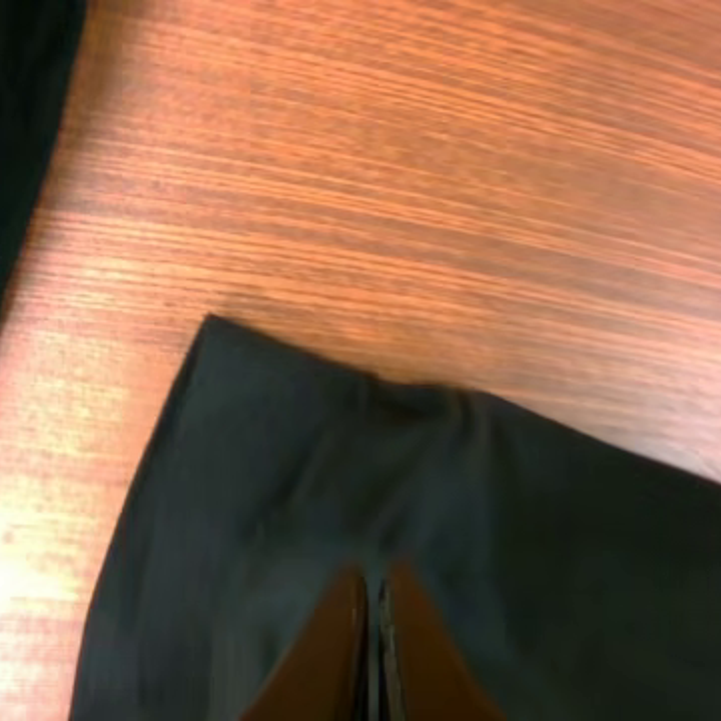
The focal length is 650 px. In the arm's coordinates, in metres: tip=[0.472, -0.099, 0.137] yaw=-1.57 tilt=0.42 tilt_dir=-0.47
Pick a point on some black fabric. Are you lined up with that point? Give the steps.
Black fabric: at (647, 597)
Spot straight below the gripper: (297, 418)
Error right in the image ≈ 0.150 m
Error up in the image ≈ -0.083 m
Image right, in the arm's axes = (cos(yaw), sin(yaw)) = (cos(-1.57), sin(-1.57)) = (0.001, -1.000)
Image up, in the arm's axes = (-sin(yaw), cos(yaw)) = (1.000, 0.001)
Move = error right · image right + error up · image up = 0.150 · (0.001, -1.000) + (-0.083) · (1.000, 0.001) = (-0.083, -0.150) m
Target = tip + move = (0.472, -0.099) + (-0.083, -0.150) = (0.389, -0.249) m
Distance to move = √((-0.083)² + (-0.150)²) = 0.171 m
Lined up (within 0.02 m)? 0.171 ≥ 0.02, so no
